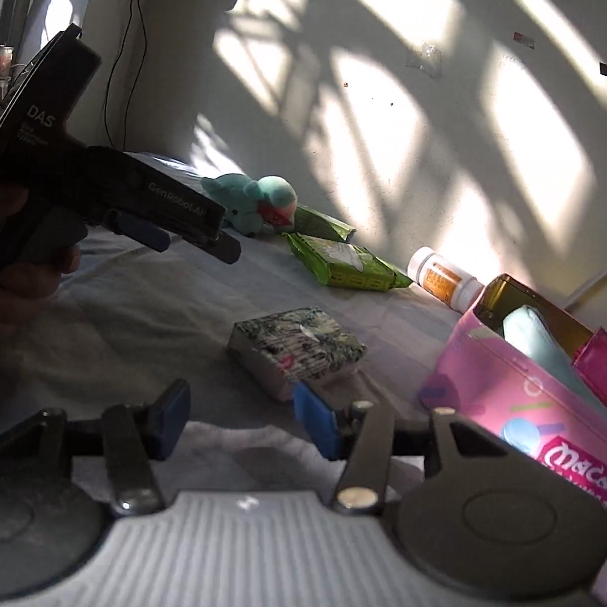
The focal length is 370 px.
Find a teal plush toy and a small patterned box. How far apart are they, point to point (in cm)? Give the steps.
Teal plush toy: pixel (267, 200), depth: about 39.5 cm
Small patterned box: pixel (284, 349), depth: about 21.0 cm
Offset in the image plane: about 13.8 cm
Depth offset = 39.5 - 21.0 = 18.5 cm
Distance = sqrt(offset in the image plane^2 + depth offset^2) = sqrt(13.8^2 + 18.5^2) = 23.1 cm
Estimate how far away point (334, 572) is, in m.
0.040
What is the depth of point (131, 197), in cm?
17.4
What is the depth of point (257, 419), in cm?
19.2
